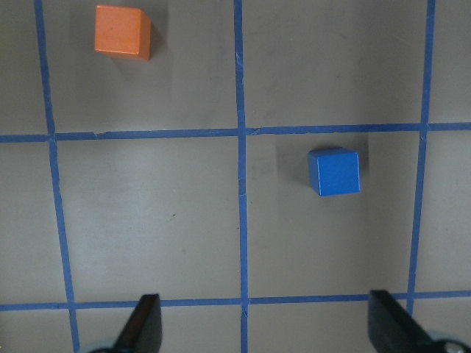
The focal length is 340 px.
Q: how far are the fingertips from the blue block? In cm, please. 26.9
